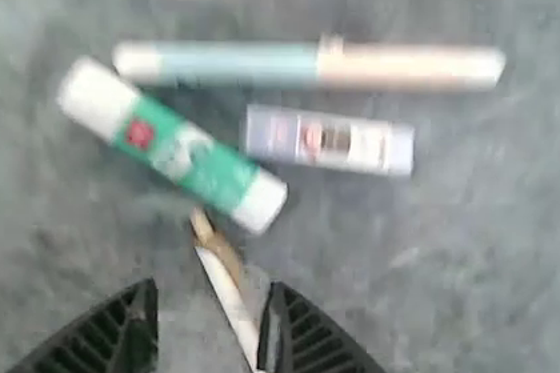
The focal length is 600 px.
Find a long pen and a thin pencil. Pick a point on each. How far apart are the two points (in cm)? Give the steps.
Long pen: pixel (304, 64), depth ~ 21.5 cm
Thin pencil: pixel (231, 292), depth ~ 20.9 cm
Gap in the image plane ~ 8.5 cm
Depth gap = 21.5 - 20.9 = 0.6 cm
Total distance = sqrt(gap in the image plane**2 + depth gap**2) = sqrt(8.5**2 + 0.6**2) = 8.5 cm
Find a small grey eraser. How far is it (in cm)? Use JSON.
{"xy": [328, 140], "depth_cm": 20.6}
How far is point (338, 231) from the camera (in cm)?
21.7
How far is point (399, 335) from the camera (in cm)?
21.5
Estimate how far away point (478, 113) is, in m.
0.227
